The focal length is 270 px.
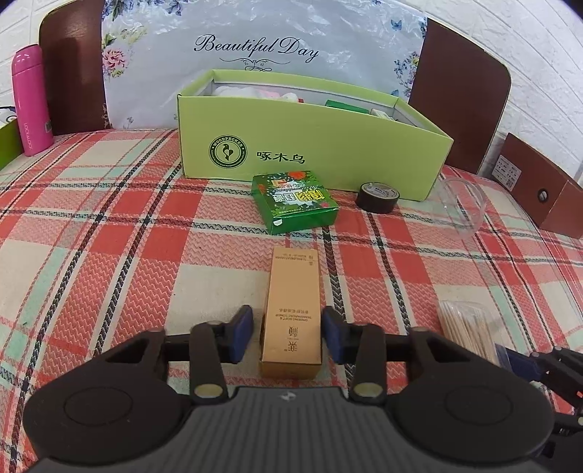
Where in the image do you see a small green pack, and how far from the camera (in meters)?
(295, 202), 0.221 meters

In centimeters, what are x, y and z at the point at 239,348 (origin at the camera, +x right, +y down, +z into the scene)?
(-2.0, 4.3, 10.6)

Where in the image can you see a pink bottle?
(31, 98)

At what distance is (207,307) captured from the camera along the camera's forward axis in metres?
0.165

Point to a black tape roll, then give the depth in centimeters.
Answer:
(377, 197), 25.2 centimeters

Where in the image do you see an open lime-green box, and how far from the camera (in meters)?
[310,149], 0.243 meters

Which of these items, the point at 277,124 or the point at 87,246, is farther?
the point at 277,124

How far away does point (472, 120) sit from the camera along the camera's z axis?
36.3cm

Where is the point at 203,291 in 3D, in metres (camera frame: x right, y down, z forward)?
(-0.056, 0.030, 0.172)

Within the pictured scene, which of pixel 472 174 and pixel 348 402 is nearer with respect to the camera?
pixel 348 402

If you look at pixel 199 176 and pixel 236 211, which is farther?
pixel 199 176

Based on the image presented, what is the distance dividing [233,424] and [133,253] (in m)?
0.175

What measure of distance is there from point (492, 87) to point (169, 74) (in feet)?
1.770

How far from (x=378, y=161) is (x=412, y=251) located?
0.096 meters

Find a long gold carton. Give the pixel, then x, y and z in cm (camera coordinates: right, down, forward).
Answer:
(293,302), at (0.3, 3.0, 14.3)

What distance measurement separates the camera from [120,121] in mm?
351

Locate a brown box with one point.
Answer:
(539, 189)

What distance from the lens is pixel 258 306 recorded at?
171 millimetres

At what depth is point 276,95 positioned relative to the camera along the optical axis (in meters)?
0.293

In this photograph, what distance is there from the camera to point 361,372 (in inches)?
2.68

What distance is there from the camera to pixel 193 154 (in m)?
0.238

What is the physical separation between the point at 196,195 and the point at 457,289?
25.6 cm

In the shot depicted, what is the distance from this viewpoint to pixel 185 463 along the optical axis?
3.5 centimetres
